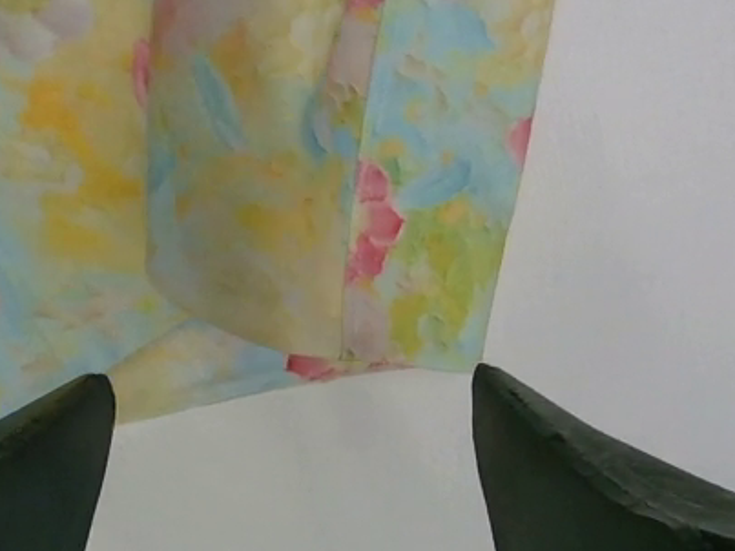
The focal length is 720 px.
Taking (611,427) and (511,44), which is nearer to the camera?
(511,44)

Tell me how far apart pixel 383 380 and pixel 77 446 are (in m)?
0.167

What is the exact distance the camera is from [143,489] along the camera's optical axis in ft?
0.869

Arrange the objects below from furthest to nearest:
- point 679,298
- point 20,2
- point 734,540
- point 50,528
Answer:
point 679,298, point 20,2, point 50,528, point 734,540

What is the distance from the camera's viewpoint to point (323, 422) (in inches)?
10.90

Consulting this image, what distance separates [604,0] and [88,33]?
0.170m

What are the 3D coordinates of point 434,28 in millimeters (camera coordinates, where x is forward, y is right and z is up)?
(235, 21, 79)

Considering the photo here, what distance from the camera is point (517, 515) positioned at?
0.384 ft

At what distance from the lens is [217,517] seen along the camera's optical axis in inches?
10.95

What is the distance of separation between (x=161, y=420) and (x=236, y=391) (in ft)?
0.095

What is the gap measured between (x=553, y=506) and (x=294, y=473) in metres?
0.195

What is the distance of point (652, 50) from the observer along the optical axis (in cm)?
26.4

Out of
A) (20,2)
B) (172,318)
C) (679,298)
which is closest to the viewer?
(20,2)

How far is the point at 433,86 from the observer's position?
0.241m

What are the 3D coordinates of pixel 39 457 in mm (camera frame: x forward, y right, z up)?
(105, -50, -28)

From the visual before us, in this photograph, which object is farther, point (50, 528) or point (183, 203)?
point (183, 203)

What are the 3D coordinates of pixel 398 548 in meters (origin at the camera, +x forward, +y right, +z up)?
(0.309, 0.013, -0.117)

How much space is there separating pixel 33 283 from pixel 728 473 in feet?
1.040

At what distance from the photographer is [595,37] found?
25.6 centimetres

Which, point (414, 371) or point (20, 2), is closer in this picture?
point (20, 2)

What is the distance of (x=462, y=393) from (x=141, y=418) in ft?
0.409

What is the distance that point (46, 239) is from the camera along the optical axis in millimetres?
225

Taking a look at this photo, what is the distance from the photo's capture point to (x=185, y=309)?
9.46 inches
